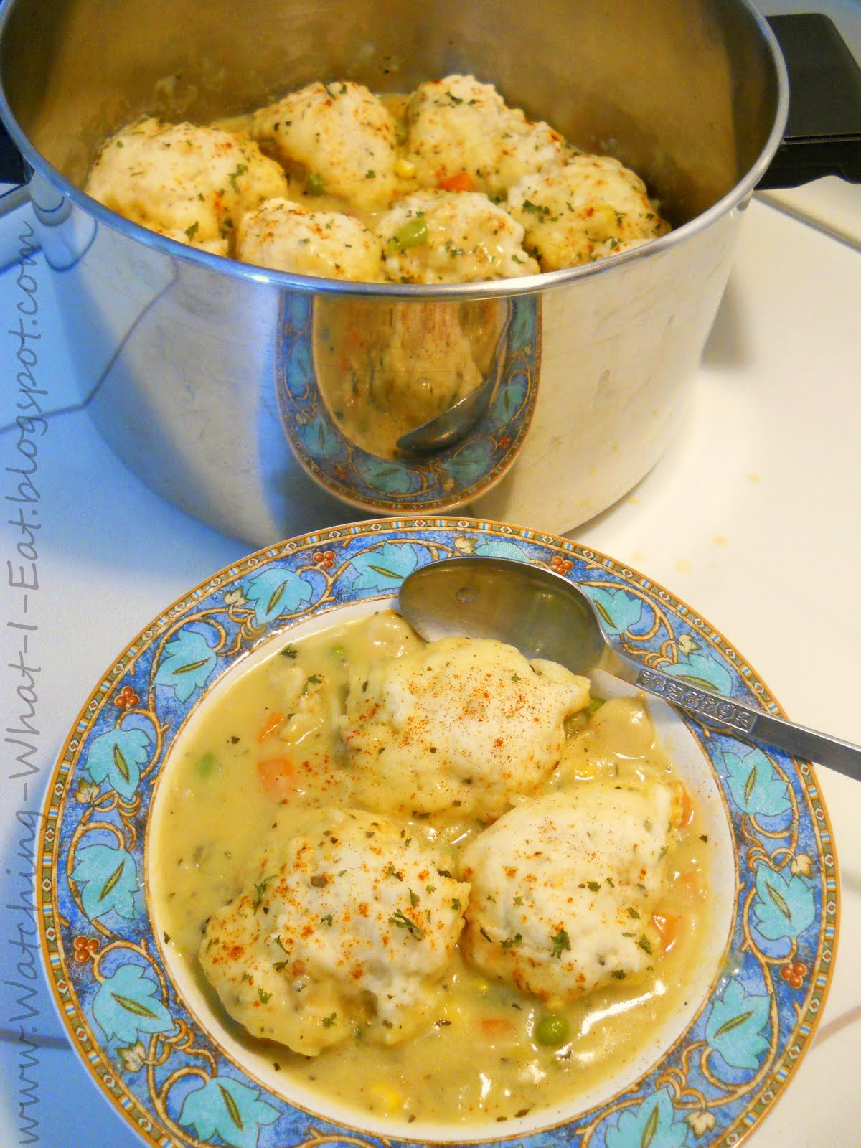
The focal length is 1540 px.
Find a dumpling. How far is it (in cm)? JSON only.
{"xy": [336, 933], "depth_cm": 41.8}
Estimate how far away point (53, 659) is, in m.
0.532
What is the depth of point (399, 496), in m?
0.531
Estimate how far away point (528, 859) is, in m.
0.432
